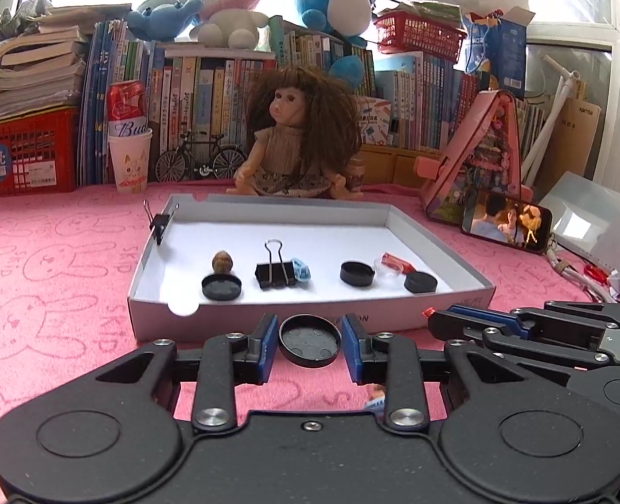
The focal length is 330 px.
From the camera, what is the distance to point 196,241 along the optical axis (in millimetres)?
346

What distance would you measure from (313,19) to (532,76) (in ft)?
2.44

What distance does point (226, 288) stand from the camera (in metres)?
0.27

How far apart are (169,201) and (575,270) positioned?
1.908ft

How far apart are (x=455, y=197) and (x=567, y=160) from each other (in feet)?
1.47

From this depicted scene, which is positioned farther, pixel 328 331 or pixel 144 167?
pixel 144 167

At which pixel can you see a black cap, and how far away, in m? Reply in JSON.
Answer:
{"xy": [310, 339], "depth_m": 0.154}

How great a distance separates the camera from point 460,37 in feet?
2.03

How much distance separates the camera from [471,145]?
1.535 feet

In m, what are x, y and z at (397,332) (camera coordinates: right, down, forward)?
(0.070, 0.064, 0.253)

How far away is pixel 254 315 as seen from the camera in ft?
0.69

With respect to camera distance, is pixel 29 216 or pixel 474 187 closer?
pixel 29 216

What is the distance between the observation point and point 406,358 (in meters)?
0.09

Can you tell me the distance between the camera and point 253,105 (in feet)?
1.70

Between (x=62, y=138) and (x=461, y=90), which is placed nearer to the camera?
(x=62, y=138)

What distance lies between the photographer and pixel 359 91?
0.63 m

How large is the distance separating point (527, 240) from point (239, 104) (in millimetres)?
564

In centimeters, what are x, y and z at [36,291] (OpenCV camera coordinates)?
(-24.2, 3.7, 21.7)

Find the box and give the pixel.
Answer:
(469,301)
